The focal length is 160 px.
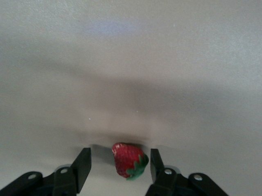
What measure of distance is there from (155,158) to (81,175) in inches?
2.46

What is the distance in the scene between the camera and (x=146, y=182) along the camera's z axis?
17.5cm

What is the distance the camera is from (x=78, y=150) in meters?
0.16

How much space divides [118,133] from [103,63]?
69 mm

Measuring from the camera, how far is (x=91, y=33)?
0.427ft

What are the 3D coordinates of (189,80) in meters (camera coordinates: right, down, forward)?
(0.052, -0.016, 0.144)

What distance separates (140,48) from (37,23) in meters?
0.09

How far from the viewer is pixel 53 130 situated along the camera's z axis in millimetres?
154

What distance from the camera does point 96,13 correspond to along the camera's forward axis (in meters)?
0.13

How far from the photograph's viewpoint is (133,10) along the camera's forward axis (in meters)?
0.13

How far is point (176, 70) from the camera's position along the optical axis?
5.55 inches

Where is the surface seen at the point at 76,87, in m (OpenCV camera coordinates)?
(-0.051, -0.010, 0.143)

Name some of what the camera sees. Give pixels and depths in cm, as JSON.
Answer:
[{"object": "green cap", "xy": [139, 167], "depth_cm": 13.8}]

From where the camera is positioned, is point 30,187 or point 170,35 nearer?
point 30,187

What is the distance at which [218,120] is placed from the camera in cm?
15.6

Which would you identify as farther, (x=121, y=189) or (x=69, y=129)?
(x=121, y=189)

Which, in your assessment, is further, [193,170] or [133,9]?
[193,170]

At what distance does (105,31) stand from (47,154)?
0.439ft
